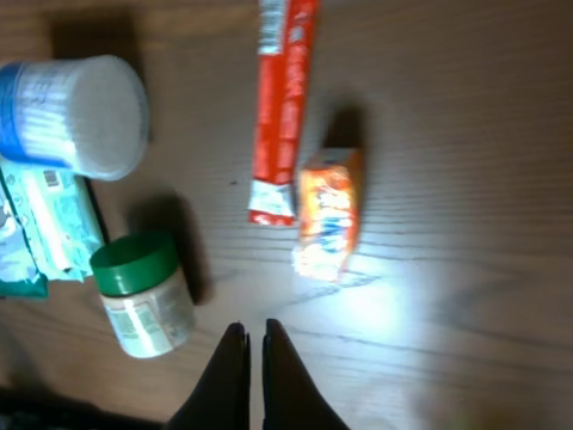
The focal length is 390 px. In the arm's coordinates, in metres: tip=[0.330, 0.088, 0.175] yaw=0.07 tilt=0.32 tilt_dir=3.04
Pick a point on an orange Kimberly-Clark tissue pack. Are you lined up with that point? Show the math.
Orange Kimberly-Clark tissue pack: at (330, 177)
Where the gripper would land: (326, 190)
Error right in the image ≈ 0.001 m
Error up in the image ≈ 0.007 m
Image right, in the arm's axes = (cos(yaw), sin(yaw)) = (cos(0.07), sin(0.07)) = (0.998, 0.070)
Image up, in the arm's axes = (-sin(yaw), cos(yaw)) = (-0.070, 0.998)
Move = error right × image right + error up × image up = 0.001 × (0.998, 0.070) + 0.007 × (-0.070, 0.998) = (0.001, 0.007) m
Target = tip + move = (0.330, 0.088) + (0.001, 0.007) = (0.331, 0.095) m
Distance to move = √(0.001² + 0.007²) = 0.007 m
Lined up (within 0.02 m)? 0.007 < 0.02, so yes
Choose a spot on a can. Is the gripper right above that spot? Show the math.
Can: at (62, 115)
Where the gripper would land: (326, 190)
Error right in the image ≈ -0.152 m
Error up in the image ≈ 0.037 m
Image right, in the arm's axes = (cos(yaw), sin(yaw)) = (cos(0.07), sin(0.07)) = (0.998, 0.070)
Image up, in the arm's axes = (-sin(yaw), cos(yaw)) = (-0.070, 0.998)
Move = error right × image right + error up × image up = -0.152 × (0.998, 0.070) + 0.037 × (-0.070, 0.998) = (-0.154, 0.026) m
Target = tip + move = (0.330, 0.088) + (-0.154, 0.026) = (0.176, 0.114) m
Distance to move = √((-0.154)² + 0.026²) = 0.156 m
Lined up (within 0.02 m)? 0.156 ≥ 0.02, so no
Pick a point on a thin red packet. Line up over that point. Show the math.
Thin red packet: at (277, 69)
Where the gripper would land: (326, 190)
Error right in the image ≈ -0.040 m
Error up in the image ≈ 0.062 m
Image right, in the arm's axes = (cos(yaw), sin(yaw)) = (cos(0.07), sin(0.07)) = (0.998, 0.070)
Image up, in the arm's axes = (-sin(yaw), cos(yaw)) = (-0.070, 0.998)
Move = error right × image right + error up × image up = -0.040 × (0.998, 0.070) + 0.062 × (-0.070, 0.998) = (-0.044, 0.059) m
Target = tip + move = (0.330, 0.088) + (-0.044, 0.059) = (0.286, 0.147) m
Distance to move = √((-0.044)² + 0.059²) = 0.074 m
Lined up before moving (within 0.02 m)? 0.074 ≥ 0.02, so no
